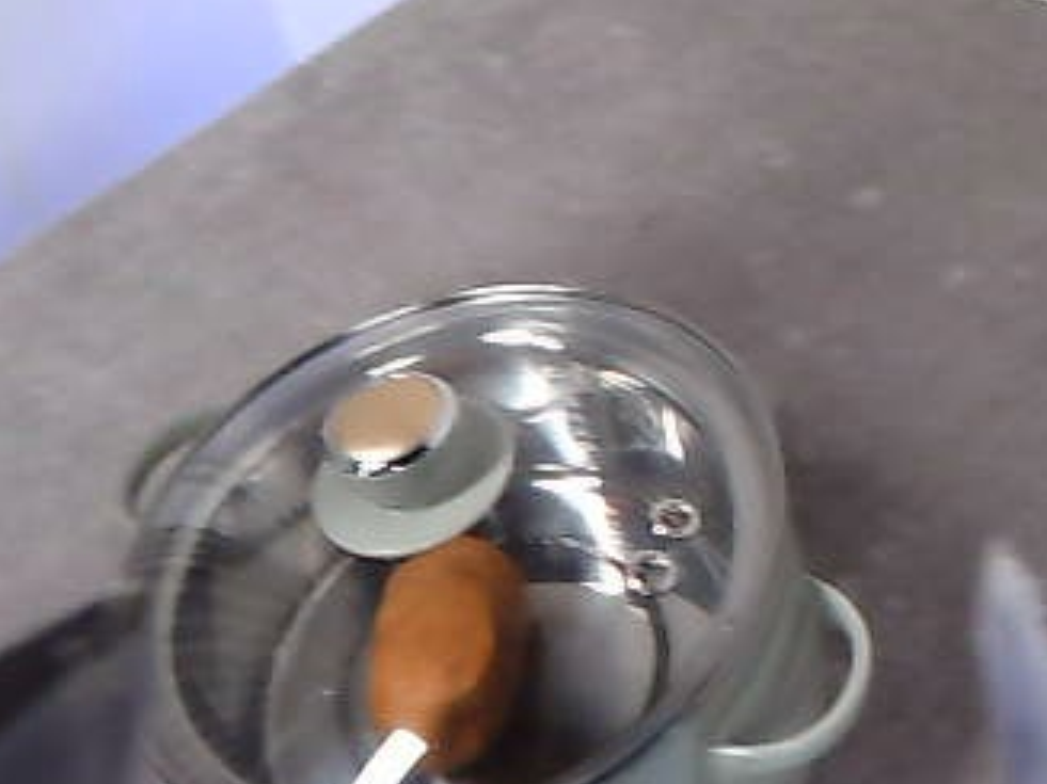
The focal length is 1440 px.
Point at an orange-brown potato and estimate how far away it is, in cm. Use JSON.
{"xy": [449, 638], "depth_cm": 50.8}
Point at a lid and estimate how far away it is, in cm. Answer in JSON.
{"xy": [549, 420], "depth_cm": 58.0}
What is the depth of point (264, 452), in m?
0.553
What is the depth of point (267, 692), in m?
0.552
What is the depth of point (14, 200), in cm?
151.8
